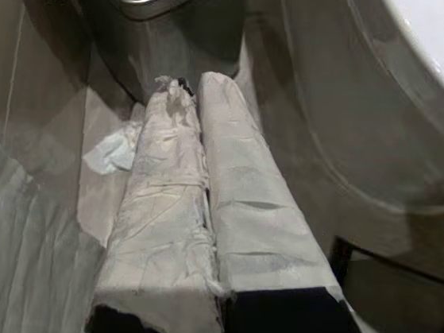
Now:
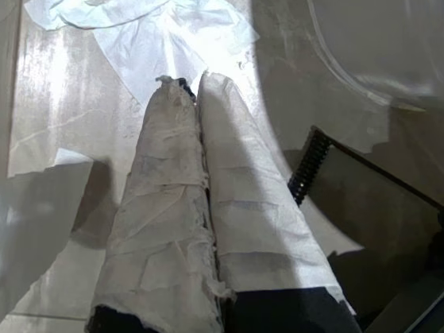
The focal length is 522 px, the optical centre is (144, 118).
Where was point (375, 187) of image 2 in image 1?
[404, 286]
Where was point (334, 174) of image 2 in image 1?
[365, 283]
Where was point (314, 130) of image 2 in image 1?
[337, 239]
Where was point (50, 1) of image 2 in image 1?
[103, 151]
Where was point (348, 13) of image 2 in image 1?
[342, 134]
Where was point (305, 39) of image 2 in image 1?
[315, 163]
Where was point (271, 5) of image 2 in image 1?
[282, 140]
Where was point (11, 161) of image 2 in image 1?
hidden
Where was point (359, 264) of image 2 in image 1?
out of view
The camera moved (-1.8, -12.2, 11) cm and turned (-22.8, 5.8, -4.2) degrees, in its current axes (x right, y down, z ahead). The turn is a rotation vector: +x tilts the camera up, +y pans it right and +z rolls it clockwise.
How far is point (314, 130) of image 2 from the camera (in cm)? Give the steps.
Match in image 1: (337, 239)
Lens distortion: small
Corrected for the turn = (337, 239) rotated by (22.8, -5.8, 4.2) degrees = (275, 39)
Shift in y = 39 - 130 = -91 px
Pixels from centre = 39 - 118 = -79 px
Depth = (focal length · move down - pixels from centre · move ahead) / shift = (522 · (-12.2) - (-79) · 11) / (-91) = (-6368.4 - (-869)) / (-91) = -5499.4 / (-91) = 60.4 cm
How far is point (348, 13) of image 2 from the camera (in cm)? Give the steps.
Match in image 1: (342, 134)
Lens distortion: small
Corrected for the turn = (342, 134) rotated by (22.8, -5.8, 4.2) degrees = (300, -66)
Shift in y = -66 - 13 = -79 px
Pixels from centre = -66 - 118 = -184 px
Depth = (focal length · move down - pixels from centre · move ahead) / shift = (522 · (-12.2) - (-184) · 11) / (-79) = (-6368.4 - (-2024)) / (-79) = -4344.4 / (-79) = 55.0 cm
